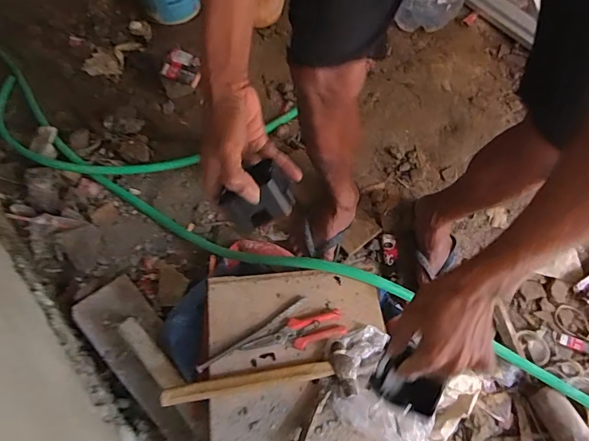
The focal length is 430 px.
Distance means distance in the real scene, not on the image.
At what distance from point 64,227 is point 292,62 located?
0.629 m

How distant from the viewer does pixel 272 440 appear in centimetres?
61.4

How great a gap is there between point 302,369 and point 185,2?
108.0 centimetres

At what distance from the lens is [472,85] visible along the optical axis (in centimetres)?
118.9

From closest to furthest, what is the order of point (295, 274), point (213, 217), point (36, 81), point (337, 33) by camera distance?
1. point (337, 33)
2. point (295, 274)
3. point (213, 217)
4. point (36, 81)

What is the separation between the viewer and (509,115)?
3.650 ft

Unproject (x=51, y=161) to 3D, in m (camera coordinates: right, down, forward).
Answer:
(-0.542, -0.132, 0.973)

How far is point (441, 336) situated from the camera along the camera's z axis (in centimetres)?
38.9

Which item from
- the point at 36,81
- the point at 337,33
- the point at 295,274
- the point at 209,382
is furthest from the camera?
the point at 36,81

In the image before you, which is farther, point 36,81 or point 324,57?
point 36,81

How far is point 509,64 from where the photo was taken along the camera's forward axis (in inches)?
47.88

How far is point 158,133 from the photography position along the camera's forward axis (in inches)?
42.28

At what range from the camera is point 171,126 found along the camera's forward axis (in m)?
1.099

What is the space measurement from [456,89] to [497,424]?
0.858 metres

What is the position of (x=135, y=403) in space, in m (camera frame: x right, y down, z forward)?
(-0.278, 0.320, 0.745)

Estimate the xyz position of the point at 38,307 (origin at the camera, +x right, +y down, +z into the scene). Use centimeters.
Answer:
(-42.6, 14.6, 71.9)

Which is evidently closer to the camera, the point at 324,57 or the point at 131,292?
the point at 324,57

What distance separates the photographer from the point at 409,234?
91.6 centimetres

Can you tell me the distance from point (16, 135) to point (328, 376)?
949 mm

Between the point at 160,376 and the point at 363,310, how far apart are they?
1.186 feet

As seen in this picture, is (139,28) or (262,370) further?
(139,28)

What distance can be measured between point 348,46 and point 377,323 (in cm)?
43.8

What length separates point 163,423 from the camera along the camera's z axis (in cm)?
70.8
